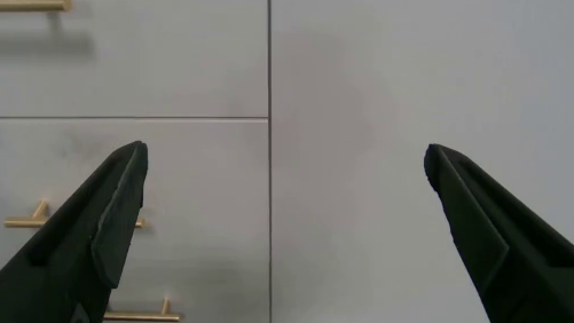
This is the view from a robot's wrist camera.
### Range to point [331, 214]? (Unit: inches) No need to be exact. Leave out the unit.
18

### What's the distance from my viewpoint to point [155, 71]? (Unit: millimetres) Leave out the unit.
307

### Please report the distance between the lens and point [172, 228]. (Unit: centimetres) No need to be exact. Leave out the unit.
45

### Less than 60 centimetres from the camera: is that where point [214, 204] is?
Yes.

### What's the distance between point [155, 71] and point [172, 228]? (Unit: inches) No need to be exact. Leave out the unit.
8

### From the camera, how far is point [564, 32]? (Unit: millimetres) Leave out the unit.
309

